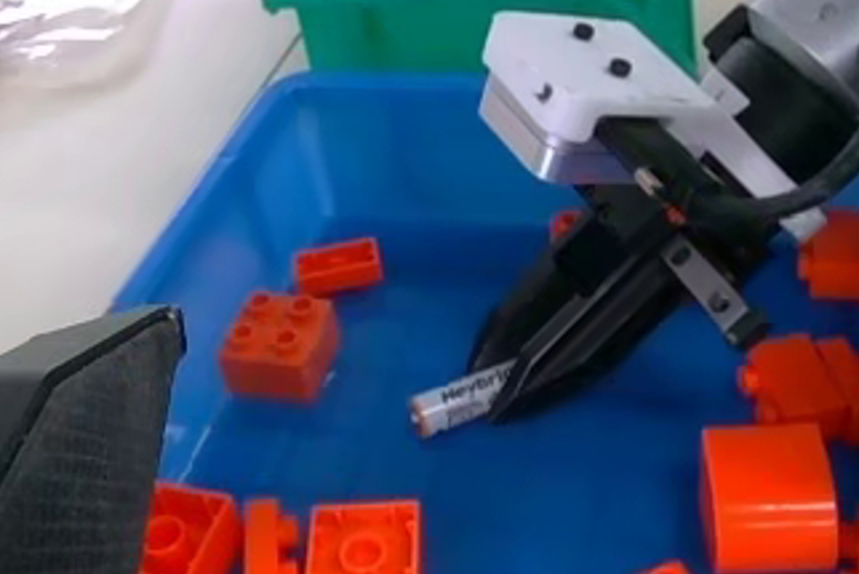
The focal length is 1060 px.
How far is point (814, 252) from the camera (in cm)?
33.9
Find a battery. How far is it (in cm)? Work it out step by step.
Position in the image: (457, 404)
Endpoints: (412, 420), (499, 387)
Apparent span = √((499 − 412)² + (420 − 387)²) = 93 px
Physical span ≈ 2.8 cm
Depth = focal length × physical span ÷ apparent span = 1060 × 2.8 ÷ 93 = 31.9 cm
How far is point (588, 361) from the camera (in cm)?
30.6
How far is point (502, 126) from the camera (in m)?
0.27
